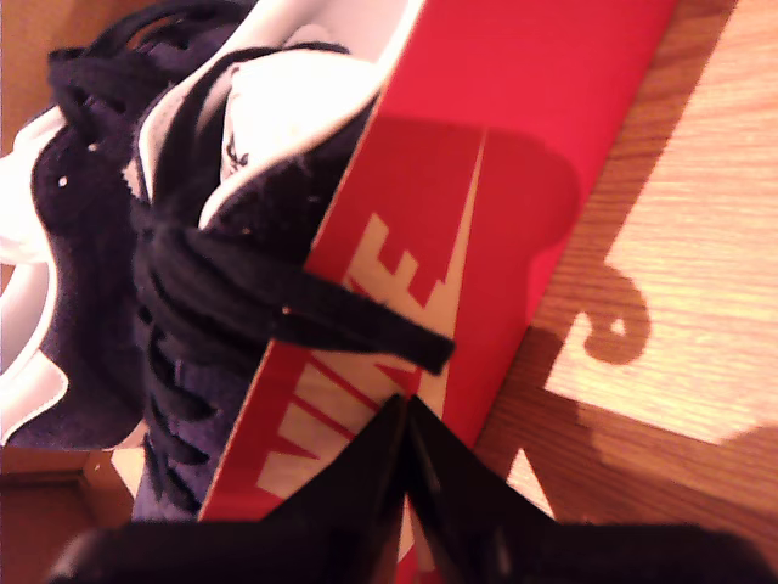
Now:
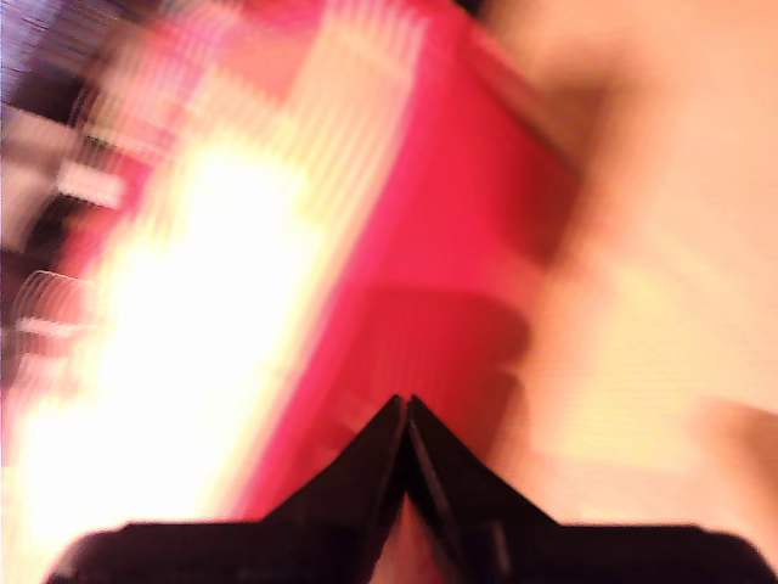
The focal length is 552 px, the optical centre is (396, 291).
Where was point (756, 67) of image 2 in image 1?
out of view
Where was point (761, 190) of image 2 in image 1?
out of view
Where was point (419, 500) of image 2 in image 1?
on the gripper
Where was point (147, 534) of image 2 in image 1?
on the gripper
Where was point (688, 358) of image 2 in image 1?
out of view
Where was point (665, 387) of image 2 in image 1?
out of view
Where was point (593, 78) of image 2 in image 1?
out of view
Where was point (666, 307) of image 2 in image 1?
out of view
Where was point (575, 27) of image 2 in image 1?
out of view
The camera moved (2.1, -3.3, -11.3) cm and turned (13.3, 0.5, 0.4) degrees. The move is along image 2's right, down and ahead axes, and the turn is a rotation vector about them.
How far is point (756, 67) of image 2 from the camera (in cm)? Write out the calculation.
Same point in image 1: out of view, so can't triangulate
Depth ~ 23.8 cm
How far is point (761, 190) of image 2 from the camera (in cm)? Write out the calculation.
Same point in image 1: out of view, so can't triangulate
Depth ~ 21.9 cm
